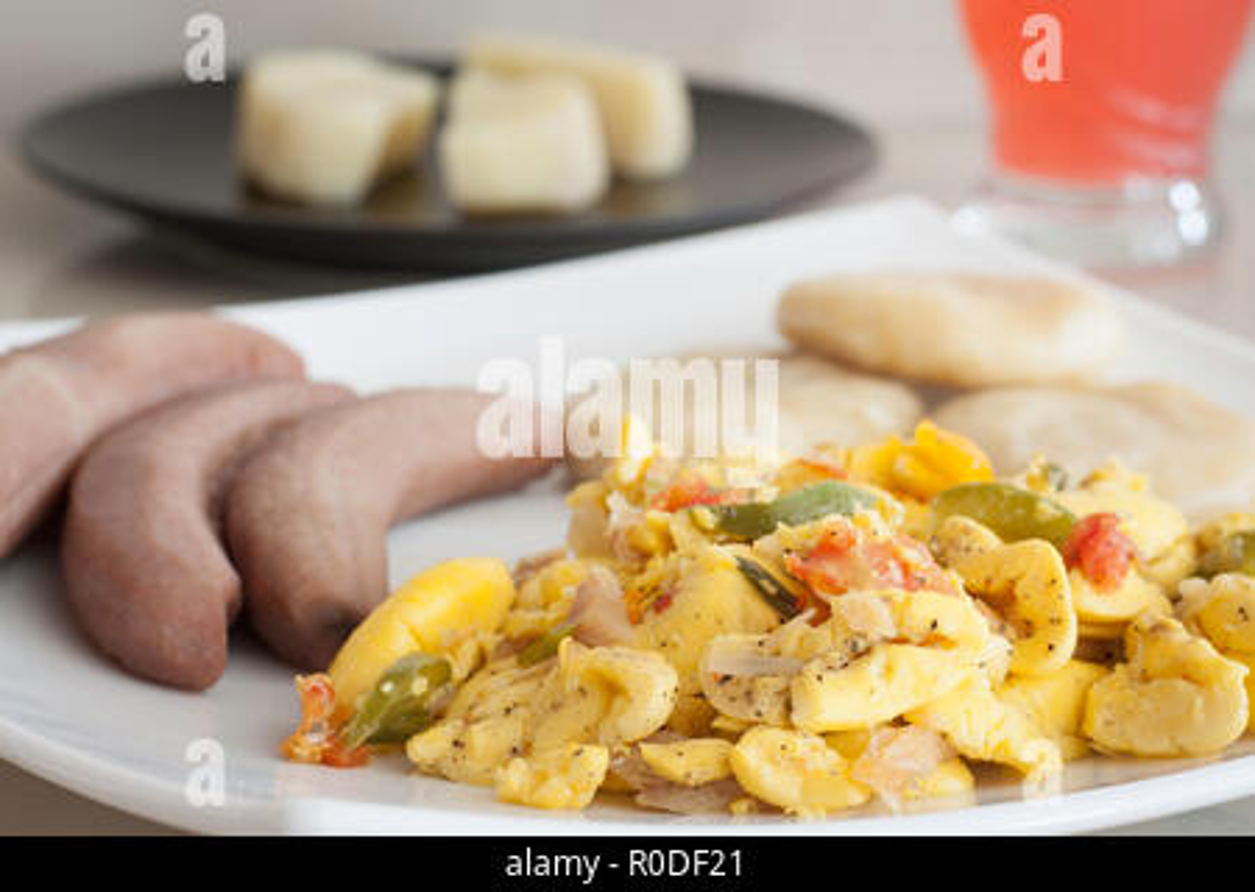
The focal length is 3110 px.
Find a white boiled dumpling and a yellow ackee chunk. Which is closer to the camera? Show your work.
White boiled dumpling: at (617, 93), depth: about 83.0 cm
Yellow ackee chunk: at (874, 687), depth: about 49.5 cm
Compare the depths: 49.5 < 83.0
Closer to the camera: yellow ackee chunk
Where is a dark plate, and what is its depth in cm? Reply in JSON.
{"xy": [408, 207], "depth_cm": 79.1}
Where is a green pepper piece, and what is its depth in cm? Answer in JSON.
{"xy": [793, 508], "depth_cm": 52.8}
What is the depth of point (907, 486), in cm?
55.7
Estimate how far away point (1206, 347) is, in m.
0.67
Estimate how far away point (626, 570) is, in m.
0.54
